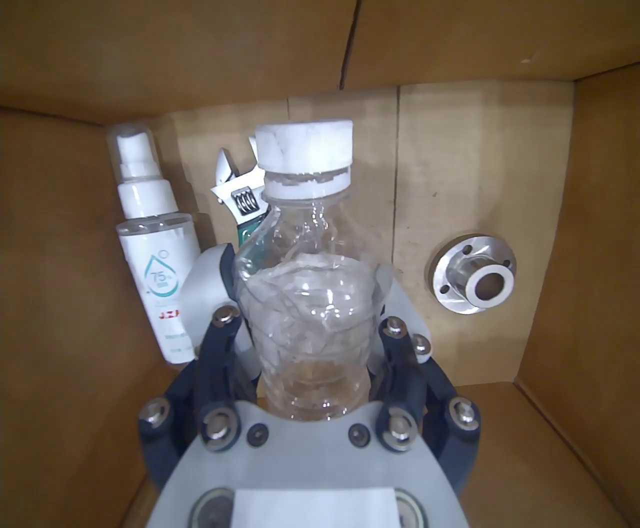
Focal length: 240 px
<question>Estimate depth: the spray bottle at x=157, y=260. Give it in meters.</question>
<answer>about 0.126 m</answer>
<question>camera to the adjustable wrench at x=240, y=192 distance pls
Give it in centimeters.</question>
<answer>about 14.5 cm</answer>
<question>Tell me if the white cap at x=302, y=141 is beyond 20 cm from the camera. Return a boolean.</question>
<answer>false</answer>
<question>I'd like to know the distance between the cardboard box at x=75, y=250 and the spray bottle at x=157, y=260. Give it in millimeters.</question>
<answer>about 40 mm</answer>
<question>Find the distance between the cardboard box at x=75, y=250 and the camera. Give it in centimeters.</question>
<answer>about 11.6 cm</answer>
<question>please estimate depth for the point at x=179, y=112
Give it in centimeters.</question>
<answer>about 13.7 cm</answer>
